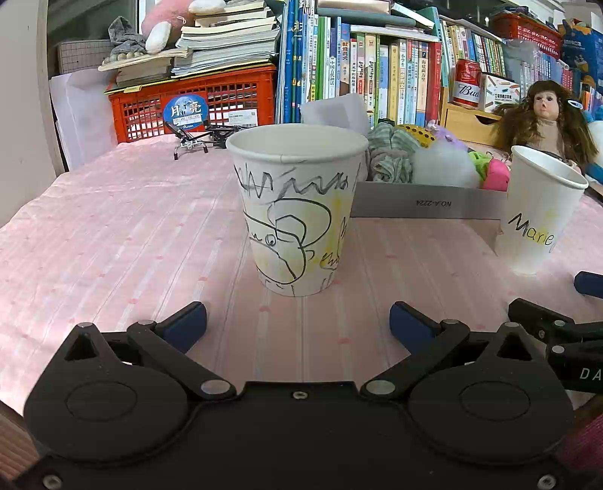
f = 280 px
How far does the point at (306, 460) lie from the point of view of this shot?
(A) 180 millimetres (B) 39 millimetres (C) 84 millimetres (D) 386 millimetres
(B) 39 millimetres
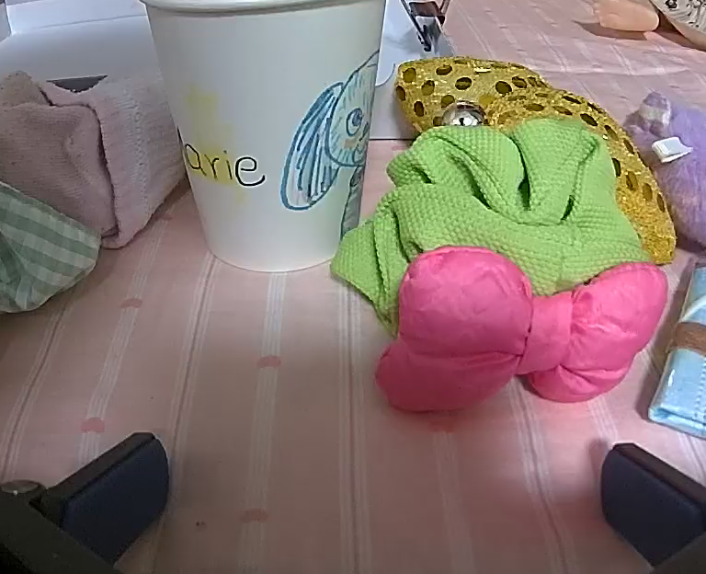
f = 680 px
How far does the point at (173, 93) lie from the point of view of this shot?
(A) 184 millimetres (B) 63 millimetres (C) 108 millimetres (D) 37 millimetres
(A) 184 millimetres
